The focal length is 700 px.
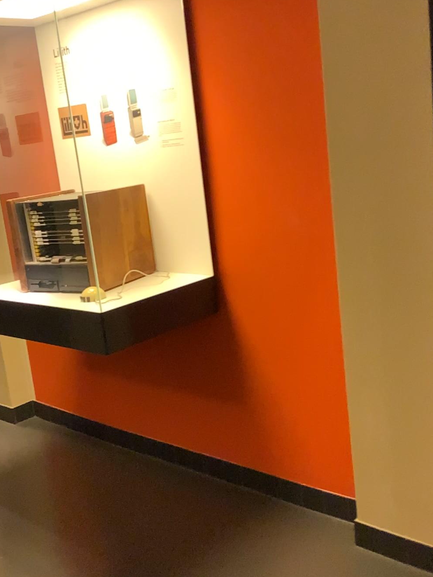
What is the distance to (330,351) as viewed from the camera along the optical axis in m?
2.47

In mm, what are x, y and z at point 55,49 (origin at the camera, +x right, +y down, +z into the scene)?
(-706, -1048, 3040)

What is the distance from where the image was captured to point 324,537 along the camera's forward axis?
2488mm

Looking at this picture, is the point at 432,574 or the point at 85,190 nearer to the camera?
the point at 432,574

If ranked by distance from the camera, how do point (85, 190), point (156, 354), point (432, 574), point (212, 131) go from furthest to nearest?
point (156, 354), point (85, 190), point (212, 131), point (432, 574)

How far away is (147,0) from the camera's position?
263cm

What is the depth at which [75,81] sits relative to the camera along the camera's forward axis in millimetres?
3000

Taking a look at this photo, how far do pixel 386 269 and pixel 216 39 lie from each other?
3.43ft

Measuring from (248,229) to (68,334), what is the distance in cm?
76

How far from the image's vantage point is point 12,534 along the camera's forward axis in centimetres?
270

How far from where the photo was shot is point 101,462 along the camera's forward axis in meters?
3.27

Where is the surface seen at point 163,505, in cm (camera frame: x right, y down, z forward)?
(-22, 88, 283)

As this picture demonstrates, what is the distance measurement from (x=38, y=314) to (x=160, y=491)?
37.6 inches

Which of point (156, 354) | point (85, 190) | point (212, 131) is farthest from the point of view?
point (156, 354)

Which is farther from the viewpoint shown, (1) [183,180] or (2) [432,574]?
(1) [183,180]

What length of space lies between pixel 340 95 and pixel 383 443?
1.11 meters

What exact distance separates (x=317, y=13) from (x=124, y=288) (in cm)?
116

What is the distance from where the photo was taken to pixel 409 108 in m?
1.94

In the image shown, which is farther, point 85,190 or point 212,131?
point 85,190

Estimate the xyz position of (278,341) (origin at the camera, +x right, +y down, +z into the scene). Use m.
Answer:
(0.23, 0.20, 2.61)

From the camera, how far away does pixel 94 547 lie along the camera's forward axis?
2.56 metres

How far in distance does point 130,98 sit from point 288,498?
1.72 meters

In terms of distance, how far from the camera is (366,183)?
2.09 metres
